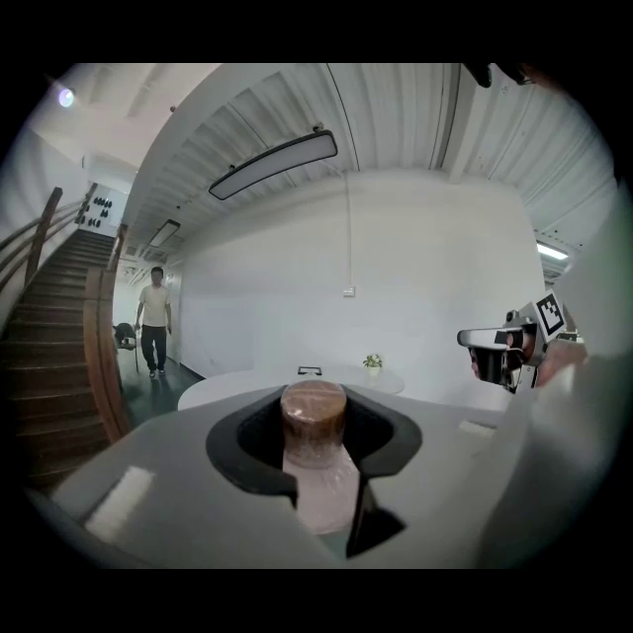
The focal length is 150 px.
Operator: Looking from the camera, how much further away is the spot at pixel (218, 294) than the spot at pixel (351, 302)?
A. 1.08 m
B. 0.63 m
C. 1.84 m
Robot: B
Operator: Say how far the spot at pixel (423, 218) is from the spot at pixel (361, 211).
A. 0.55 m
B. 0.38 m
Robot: A
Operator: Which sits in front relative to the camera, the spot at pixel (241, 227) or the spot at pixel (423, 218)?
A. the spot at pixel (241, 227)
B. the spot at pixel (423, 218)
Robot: B
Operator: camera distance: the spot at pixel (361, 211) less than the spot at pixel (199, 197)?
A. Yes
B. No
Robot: A
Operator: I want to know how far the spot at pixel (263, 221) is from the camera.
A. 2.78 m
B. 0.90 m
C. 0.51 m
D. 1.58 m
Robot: D
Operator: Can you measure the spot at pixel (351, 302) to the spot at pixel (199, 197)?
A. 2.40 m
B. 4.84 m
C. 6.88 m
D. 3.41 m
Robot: A
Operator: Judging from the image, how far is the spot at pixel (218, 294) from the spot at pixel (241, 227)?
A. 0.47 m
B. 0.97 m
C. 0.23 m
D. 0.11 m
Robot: B
